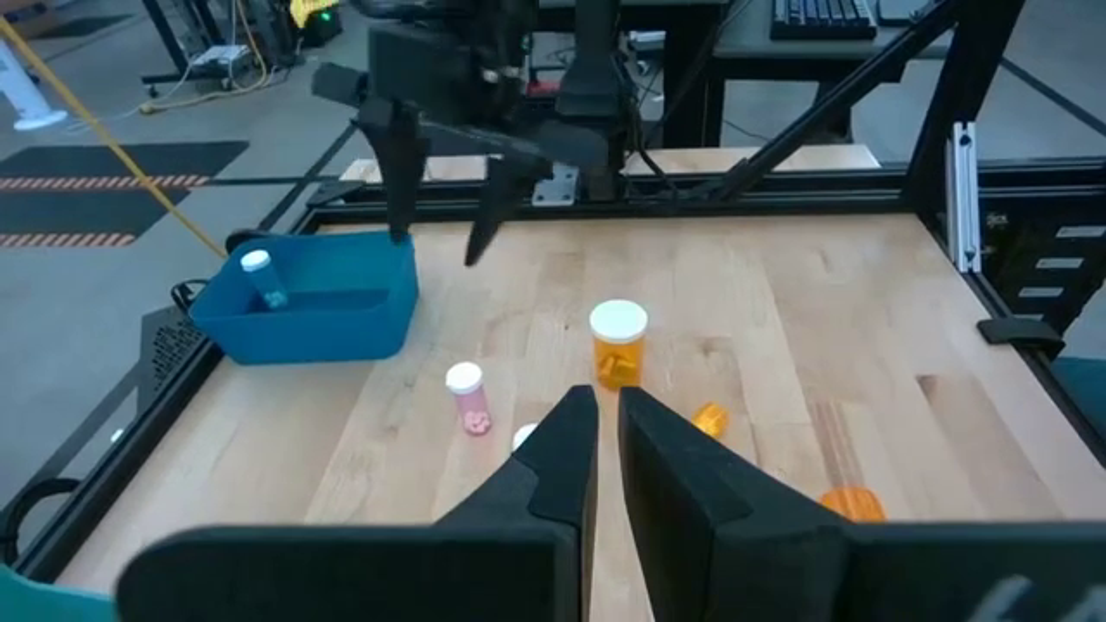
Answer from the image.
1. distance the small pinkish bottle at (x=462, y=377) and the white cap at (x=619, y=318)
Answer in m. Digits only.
0.130
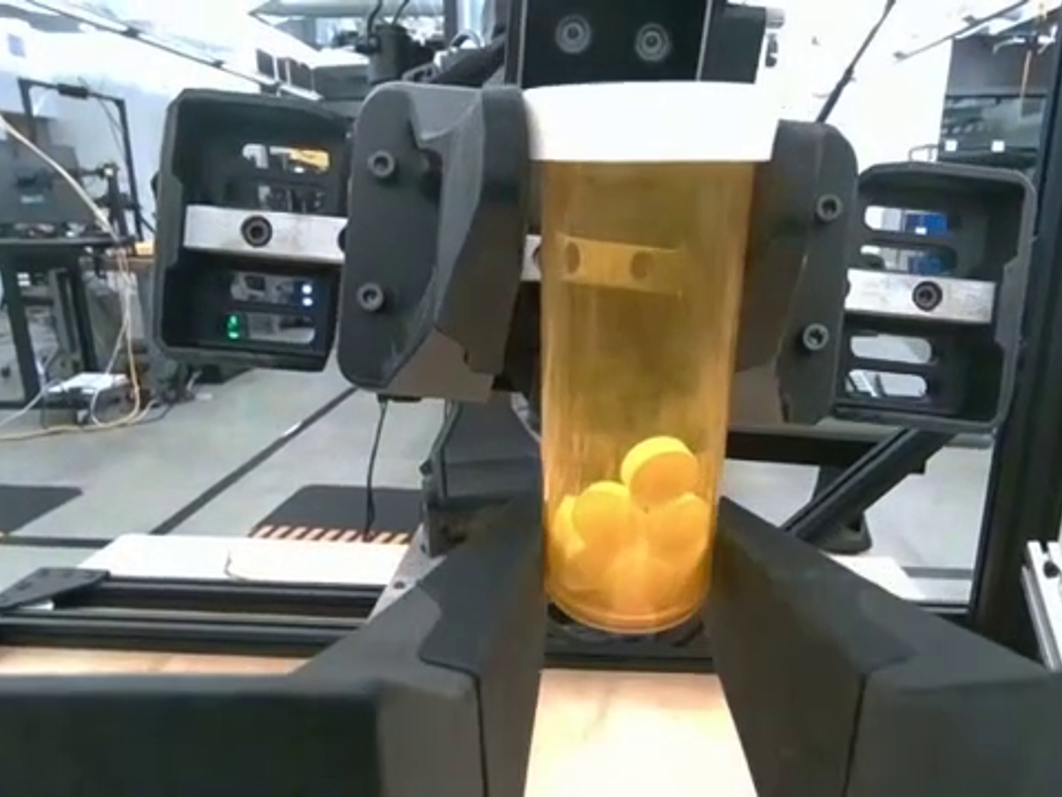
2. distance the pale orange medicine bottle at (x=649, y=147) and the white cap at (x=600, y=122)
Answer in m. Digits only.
0.005
